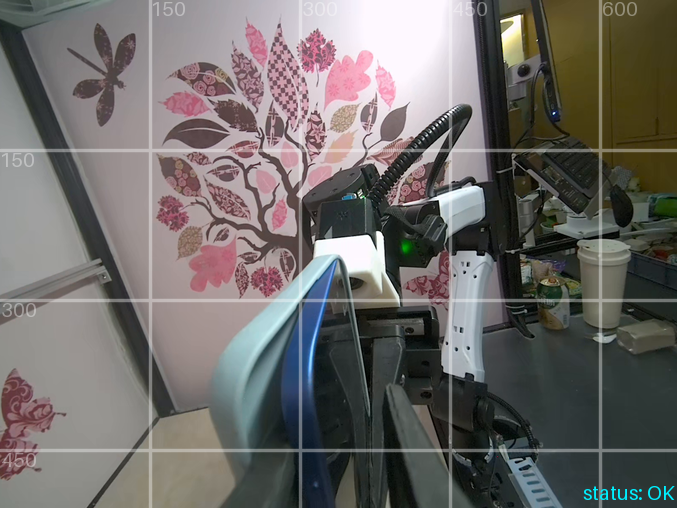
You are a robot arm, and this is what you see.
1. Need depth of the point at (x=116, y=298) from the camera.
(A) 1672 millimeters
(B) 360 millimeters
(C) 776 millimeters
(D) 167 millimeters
C
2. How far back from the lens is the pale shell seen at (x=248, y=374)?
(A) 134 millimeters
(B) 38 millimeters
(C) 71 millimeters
C
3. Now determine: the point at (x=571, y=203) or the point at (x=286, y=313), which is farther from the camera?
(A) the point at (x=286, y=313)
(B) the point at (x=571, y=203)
B
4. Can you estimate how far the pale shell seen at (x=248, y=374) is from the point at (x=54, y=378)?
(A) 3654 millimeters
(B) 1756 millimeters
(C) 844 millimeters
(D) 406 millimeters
C
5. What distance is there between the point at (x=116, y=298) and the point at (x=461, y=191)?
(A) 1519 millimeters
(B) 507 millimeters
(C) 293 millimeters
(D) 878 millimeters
D
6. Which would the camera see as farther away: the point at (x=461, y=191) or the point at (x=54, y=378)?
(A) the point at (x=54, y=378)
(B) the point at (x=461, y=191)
A
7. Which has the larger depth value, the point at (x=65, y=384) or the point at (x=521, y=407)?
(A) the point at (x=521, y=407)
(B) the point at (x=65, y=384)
B
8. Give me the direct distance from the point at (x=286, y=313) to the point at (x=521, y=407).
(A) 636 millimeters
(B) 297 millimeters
A
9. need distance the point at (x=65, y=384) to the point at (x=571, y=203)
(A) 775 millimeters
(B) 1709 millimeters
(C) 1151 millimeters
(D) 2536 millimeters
C
